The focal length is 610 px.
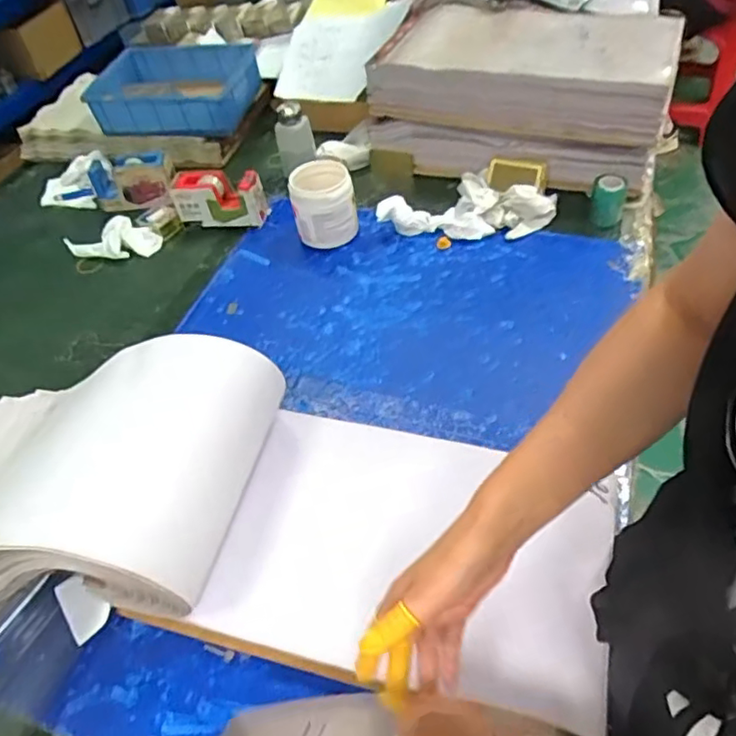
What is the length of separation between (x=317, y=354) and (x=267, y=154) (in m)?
0.519

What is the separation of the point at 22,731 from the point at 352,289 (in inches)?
24.85

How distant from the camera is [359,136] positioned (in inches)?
44.03

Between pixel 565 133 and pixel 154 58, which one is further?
pixel 154 58

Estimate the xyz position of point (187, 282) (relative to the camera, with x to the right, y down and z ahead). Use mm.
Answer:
(-280, -132, 952)

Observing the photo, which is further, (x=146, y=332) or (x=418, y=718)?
(x=146, y=332)

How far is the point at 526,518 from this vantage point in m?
0.435

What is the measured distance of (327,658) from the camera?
1.830ft

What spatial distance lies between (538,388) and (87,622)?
542 millimetres

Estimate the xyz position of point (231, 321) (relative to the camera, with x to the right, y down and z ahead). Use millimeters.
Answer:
(-195, -67, 880)

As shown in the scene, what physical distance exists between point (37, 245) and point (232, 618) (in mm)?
766

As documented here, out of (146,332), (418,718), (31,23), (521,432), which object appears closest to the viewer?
(418,718)

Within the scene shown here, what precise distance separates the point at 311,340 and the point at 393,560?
345mm

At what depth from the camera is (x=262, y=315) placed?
0.879 m

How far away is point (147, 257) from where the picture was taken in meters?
1.003

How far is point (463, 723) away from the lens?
41.1 cm

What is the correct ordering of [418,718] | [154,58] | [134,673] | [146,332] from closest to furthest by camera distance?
[418,718], [134,673], [146,332], [154,58]

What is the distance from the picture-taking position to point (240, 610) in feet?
1.875

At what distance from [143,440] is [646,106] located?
0.822 m

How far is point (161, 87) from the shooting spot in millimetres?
1202

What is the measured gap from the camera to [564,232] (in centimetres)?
95.8

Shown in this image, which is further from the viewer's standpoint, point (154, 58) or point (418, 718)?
point (154, 58)

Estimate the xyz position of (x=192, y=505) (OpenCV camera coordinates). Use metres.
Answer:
(-0.184, 0.144, 0.651)
